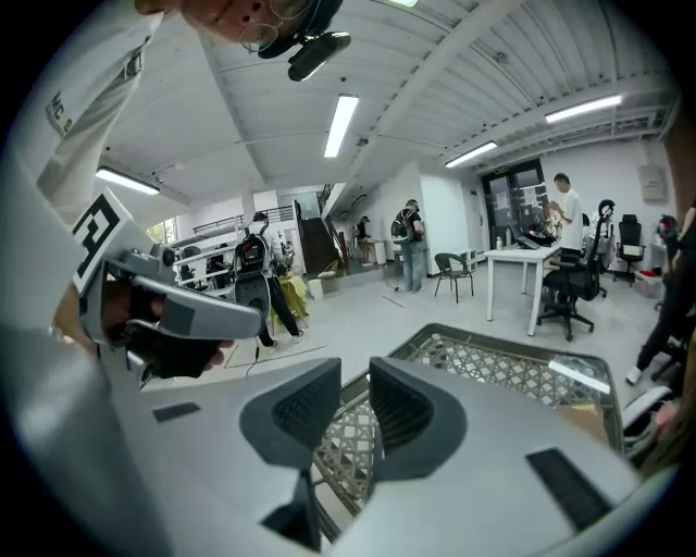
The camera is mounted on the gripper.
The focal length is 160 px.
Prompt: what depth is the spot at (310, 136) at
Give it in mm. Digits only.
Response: 2070

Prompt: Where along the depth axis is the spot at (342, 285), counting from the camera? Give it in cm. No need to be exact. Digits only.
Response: 380

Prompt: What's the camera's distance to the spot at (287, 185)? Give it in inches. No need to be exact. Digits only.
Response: 127

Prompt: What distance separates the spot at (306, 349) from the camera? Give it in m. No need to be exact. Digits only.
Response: 1.66

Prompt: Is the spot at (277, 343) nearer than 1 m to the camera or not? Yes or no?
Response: No

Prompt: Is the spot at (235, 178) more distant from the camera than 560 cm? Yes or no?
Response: No

